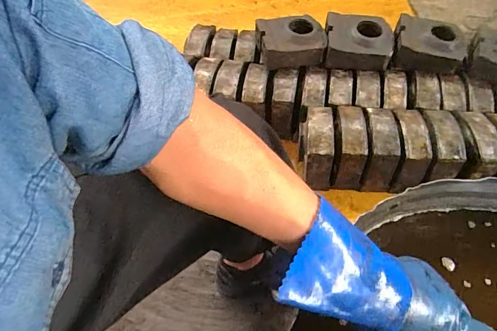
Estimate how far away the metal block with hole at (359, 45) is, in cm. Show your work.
Endpoints: (327, 42), (393, 42)
True size ≈ 19.3 cm
Size in pixels = 393 − 327 = 66 px
Focal length ≈ 370 px
Distance = focal length × true size / size in pixels = 370 × 19.3 / 66 = 108.2 cm
